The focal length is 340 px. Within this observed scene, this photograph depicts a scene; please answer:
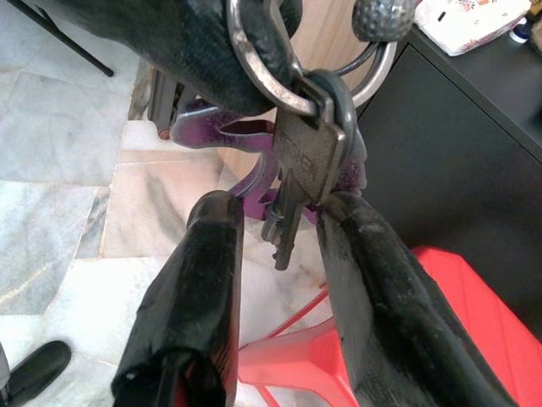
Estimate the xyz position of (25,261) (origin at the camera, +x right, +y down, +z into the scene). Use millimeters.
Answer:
(-527, 138, 740)

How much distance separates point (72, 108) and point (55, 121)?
0.201 feet

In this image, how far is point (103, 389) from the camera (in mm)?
657

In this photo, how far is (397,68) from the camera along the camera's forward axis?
53.7cm

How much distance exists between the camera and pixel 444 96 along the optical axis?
19.63 inches

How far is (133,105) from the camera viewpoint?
100.0 cm

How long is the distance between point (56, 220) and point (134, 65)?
551 millimetres

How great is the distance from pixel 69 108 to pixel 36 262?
446 mm

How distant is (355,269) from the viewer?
6.5cm

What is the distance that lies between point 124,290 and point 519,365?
712 mm

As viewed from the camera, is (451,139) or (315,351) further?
(451,139)

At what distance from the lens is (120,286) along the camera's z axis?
75.4cm

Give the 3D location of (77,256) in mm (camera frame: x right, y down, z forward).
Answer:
(-429, 131, 766)

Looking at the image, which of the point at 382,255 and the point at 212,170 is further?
the point at 212,170

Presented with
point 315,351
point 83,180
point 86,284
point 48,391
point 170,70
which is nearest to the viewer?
point 170,70

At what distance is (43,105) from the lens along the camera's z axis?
37.20 inches

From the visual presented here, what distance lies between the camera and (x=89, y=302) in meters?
0.726

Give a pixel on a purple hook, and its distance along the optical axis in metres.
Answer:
(268, 164), 0.106 metres
